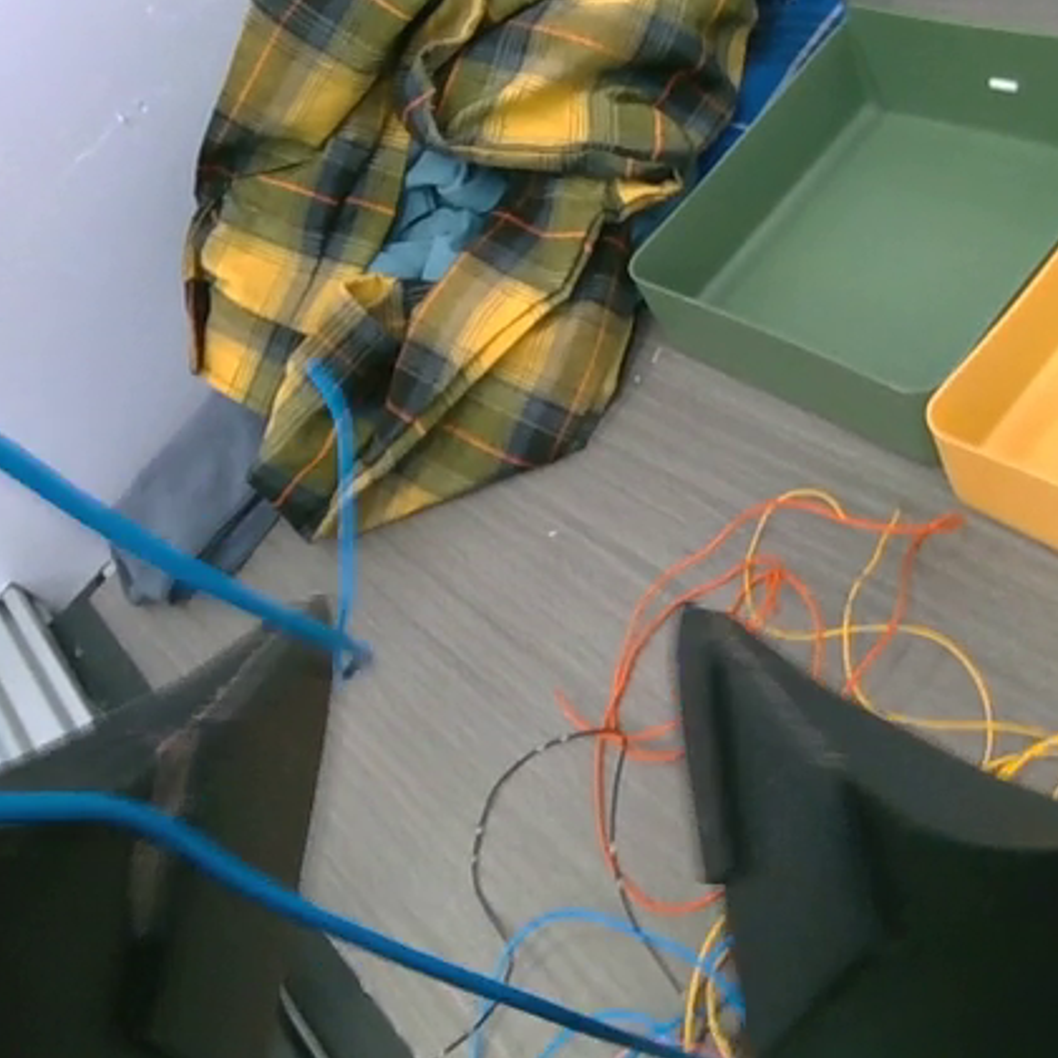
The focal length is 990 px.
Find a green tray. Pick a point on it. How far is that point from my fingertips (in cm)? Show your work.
Where the fingertips would meet: pixel (509, 637), depth ≈ 14.9 cm
Green tray: pixel (903, 217), depth ≈ 52.0 cm
Ahead = object depth - fingertip depth = 52.0 - 14.9 = 37.1 cm
Right of the fingertips ≈ 20.1 cm
Down from the fingertips ≈ -17.7 cm
Total distance = √(ahead² + right² + down²) = √(37.1² + 20.1² + (-17.7)²) = 45.8 cm
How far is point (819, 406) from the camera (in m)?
0.468
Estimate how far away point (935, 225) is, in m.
0.507
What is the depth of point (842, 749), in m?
0.090
